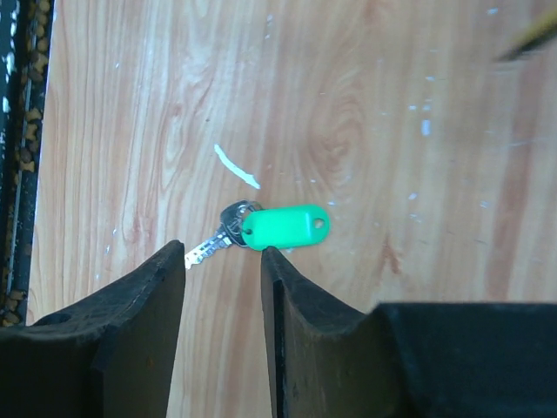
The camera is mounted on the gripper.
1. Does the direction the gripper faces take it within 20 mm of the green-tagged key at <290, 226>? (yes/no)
No
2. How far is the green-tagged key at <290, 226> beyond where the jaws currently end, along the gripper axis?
42 mm
